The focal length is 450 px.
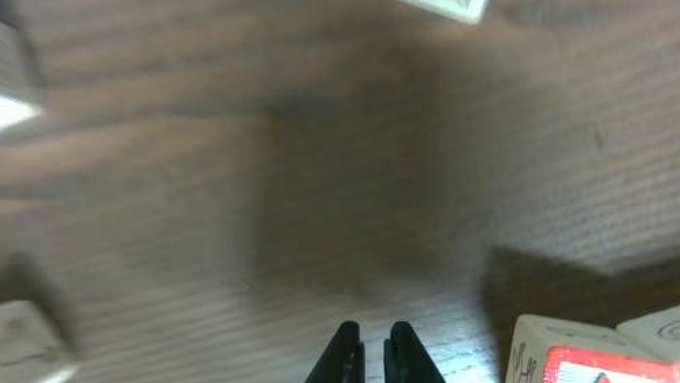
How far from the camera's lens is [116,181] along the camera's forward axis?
0.151 metres

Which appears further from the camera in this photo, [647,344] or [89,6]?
[89,6]

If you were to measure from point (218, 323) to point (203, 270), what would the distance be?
0.058 feet

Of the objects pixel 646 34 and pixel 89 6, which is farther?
pixel 89 6

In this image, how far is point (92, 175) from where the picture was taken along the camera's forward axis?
152 mm

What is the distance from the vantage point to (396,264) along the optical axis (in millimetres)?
137

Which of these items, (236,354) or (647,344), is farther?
(236,354)

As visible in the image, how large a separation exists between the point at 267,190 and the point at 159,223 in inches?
1.48

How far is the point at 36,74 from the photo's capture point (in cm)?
15.6

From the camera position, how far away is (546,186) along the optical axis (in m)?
0.131

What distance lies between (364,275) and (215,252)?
0.159 feet

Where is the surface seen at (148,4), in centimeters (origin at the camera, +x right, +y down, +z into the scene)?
(-6.3, -6.2, 15.1)

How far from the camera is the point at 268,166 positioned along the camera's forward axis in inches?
5.65

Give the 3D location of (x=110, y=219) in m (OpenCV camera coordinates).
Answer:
(-0.075, 0.009, 0.151)

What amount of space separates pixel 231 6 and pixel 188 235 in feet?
0.250

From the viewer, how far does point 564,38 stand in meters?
0.131

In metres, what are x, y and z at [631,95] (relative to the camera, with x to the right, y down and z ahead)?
(0.088, -0.029, 0.128)

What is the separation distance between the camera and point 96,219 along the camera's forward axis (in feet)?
0.497

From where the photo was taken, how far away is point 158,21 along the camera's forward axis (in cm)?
15.1

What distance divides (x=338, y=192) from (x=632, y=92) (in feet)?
0.310

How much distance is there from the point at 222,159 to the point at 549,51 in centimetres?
10.8
